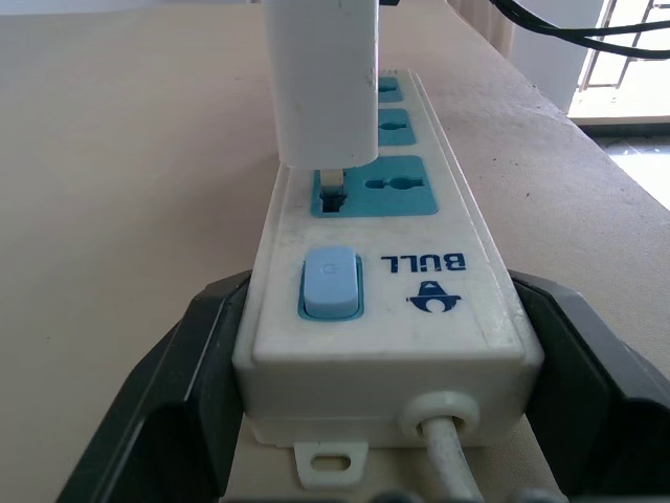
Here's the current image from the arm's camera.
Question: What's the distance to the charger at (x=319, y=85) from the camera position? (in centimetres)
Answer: From where the picture was taken, the charger at (x=319, y=85) is about 8.4 cm away.

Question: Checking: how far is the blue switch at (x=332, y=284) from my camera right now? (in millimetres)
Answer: The distance between the lens and the blue switch at (x=332, y=284) is 84 mm.

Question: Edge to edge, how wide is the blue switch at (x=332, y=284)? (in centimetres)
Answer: The breadth of the blue switch at (x=332, y=284) is about 1.2 cm.

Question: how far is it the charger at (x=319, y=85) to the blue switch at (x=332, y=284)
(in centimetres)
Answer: Between the charger at (x=319, y=85) and the blue switch at (x=332, y=284), the distance is 4.1 cm.

